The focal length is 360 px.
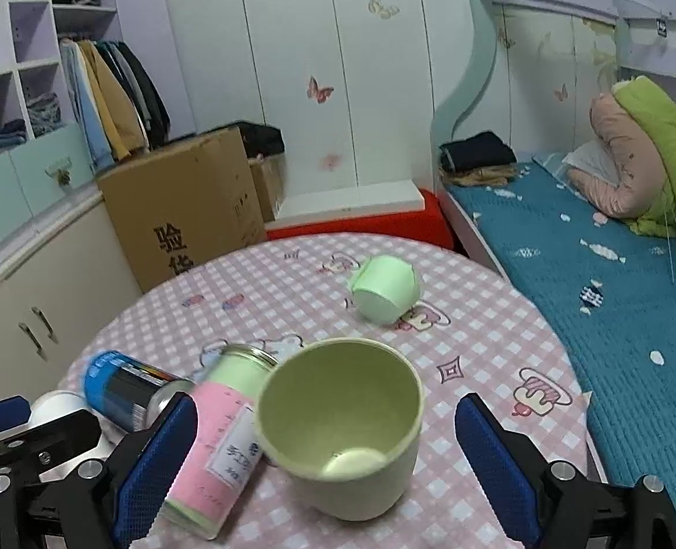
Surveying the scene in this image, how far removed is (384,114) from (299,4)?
0.67 metres

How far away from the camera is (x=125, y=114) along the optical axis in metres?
1.13

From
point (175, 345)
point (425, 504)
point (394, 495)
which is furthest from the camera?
point (175, 345)

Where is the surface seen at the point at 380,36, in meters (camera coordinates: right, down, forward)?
(0.201, -1.090, 1.371)

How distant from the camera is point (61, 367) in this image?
77.8 cm

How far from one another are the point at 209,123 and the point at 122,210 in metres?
0.75

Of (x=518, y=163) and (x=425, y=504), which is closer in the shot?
(x=425, y=504)

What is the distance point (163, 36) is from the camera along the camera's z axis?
127.9cm

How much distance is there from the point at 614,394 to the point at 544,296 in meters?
0.33

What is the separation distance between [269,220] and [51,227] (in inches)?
35.11

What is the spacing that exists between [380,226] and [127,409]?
4.263 feet

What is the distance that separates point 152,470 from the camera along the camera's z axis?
0.07 m

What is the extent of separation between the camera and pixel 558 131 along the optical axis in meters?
1.52

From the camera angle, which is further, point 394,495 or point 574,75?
point 574,75

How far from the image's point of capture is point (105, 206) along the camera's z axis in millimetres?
1058

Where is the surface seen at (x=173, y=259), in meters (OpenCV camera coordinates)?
(-0.565, -0.060, 1.150)

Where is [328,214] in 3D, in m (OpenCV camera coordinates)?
(-0.040, -0.252, 1.508)

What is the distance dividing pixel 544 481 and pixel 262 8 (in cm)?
181.8

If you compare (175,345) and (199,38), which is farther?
(199,38)

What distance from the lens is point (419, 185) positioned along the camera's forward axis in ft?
5.73

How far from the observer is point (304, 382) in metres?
0.19

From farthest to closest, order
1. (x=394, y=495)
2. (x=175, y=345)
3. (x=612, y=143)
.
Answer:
(x=612, y=143) > (x=175, y=345) > (x=394, y=495)

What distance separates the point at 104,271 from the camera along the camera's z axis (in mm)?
1036
